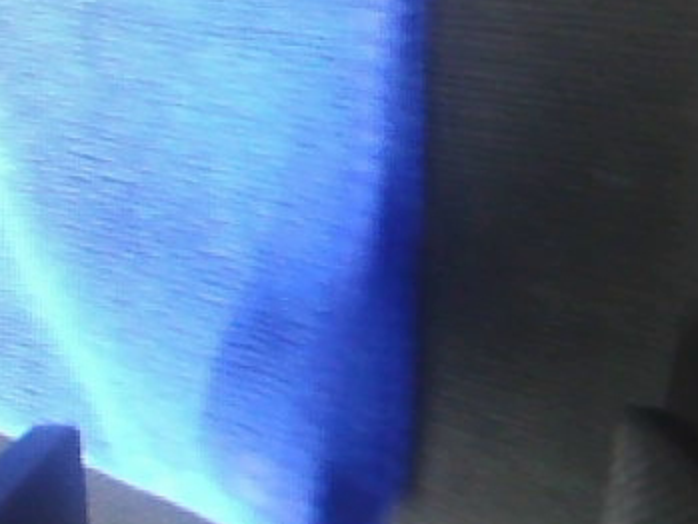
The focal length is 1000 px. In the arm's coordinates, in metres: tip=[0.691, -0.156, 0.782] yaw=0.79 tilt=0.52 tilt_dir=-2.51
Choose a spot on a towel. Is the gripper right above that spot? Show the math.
Towel: pixel (63, 61)
Spot straight below the gripper: (426, 403)
Error right in the picture ≈ -0.059 m
Error up in the picture ≈ 0.046 m
Picture right, in the arm's axes = (cos(yaw), sin(yaw)) = (cos(0.79), sin(0.79)) = (0.704, 0.710)
Picture up, in the arm's axes = (-sin(yaw), cos(yaw)) = (-0.710, 0.704)
Move = error right · picture right + error up · picture up = -0.059 · (0.704, 0.710) + 0.046 · (-0.710, 0.704) = (-0.074, -0.010) m
New position = tip + move = (0.691, -0.156) + (-0.074, -0.010) = (0.617, -0.166) m
Distance to move = √((-0.074)² + (-0.010)²) = 0.075 m
Lined up (within 0.02 m)? 0.075 ≥ 0.02, so no
